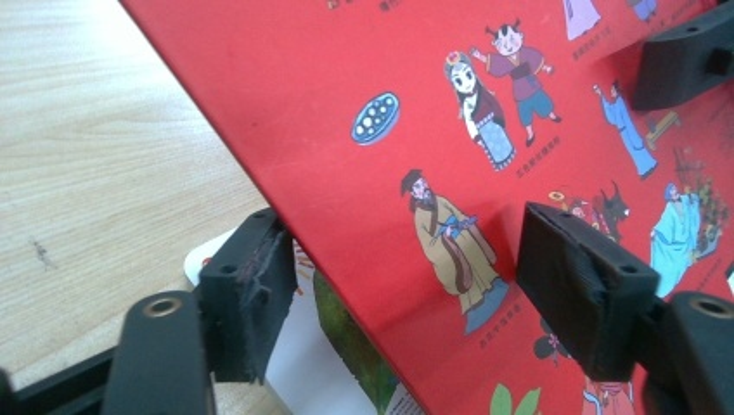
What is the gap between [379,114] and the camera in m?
0.08

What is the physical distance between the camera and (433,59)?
8.9cm

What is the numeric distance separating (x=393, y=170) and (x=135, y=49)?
0.826ft

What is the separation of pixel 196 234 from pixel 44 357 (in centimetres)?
6.9

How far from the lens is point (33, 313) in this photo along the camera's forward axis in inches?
5.37

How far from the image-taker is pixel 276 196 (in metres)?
0.07

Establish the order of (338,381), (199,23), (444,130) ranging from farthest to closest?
(338,381) > (444,130) > (199,23)

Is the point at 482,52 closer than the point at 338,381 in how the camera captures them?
Yes

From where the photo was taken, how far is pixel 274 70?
7.4cm

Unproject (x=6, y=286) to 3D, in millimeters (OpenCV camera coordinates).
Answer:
(-135, 29, 139)

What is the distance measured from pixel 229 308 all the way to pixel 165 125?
0.625 ft

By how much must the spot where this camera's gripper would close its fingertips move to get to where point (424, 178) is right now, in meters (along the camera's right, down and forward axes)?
(0.004, -0.014, -0.026)

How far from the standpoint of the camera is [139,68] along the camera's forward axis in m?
0.24

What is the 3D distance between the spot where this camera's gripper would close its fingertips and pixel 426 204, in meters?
0.03

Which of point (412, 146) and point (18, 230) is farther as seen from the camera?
point (18, 230)

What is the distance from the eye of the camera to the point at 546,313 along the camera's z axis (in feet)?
0.27

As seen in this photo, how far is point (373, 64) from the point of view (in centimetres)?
8.2

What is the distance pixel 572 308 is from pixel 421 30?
6.9cm

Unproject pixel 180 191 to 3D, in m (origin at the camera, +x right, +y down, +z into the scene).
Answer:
(-0.095, -0.008, 0.190)

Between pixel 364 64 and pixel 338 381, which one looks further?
pixel 338 381

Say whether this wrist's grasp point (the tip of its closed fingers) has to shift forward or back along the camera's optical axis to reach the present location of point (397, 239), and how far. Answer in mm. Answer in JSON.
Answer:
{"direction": "back", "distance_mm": 30}

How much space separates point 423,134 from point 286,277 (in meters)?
0.04

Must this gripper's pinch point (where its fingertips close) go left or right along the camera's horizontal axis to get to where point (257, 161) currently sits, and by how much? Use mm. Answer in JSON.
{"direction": "left", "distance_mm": 31}

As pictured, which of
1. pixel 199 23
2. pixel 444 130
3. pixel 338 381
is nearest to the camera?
pixel 199 23

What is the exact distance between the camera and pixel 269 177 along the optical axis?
0.07m

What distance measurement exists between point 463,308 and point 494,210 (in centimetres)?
2.6

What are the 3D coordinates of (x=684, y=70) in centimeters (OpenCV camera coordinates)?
(11.3, -4.9, 13.3)
